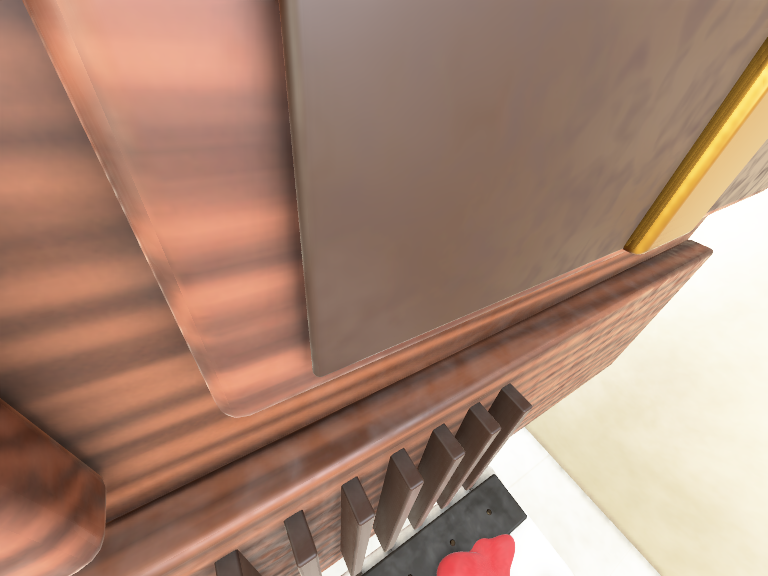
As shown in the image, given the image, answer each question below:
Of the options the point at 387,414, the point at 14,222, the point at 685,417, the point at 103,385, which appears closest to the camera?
the point at 14,222

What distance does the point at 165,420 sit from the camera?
0.275 meters

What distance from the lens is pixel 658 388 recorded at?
4.200 ft

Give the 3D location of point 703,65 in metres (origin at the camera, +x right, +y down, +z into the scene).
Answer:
(0.218, -0.152, 0.216)

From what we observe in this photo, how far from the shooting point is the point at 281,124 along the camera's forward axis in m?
0.120

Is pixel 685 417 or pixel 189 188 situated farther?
pixel 685 417

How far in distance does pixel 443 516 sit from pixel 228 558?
77.9 centimetres

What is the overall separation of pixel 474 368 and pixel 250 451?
328mm

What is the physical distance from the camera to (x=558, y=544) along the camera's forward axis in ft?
5.093

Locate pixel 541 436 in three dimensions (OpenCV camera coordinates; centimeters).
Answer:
(94.6, 89.2, 189.7)

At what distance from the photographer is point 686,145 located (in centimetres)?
28.2

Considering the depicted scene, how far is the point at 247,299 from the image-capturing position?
0.523 feet

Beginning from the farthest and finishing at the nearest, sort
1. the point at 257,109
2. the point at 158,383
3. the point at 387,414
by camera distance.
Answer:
1. the point at 387,414
2. the point at 158,383
3. the point at 257,109

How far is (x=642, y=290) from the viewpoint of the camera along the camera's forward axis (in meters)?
0.697

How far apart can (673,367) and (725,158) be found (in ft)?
4.217

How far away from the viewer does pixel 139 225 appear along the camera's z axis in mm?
121

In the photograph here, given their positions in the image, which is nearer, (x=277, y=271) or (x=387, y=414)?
(x=277, y=271)

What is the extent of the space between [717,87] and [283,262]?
0.353 m

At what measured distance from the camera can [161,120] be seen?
101 mm

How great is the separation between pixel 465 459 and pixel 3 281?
0.607 m

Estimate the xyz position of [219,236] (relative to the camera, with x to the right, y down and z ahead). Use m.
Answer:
(-0.069, -0.022, 0.133)

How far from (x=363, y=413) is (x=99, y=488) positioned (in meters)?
0.260

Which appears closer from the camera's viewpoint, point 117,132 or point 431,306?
point 117,132
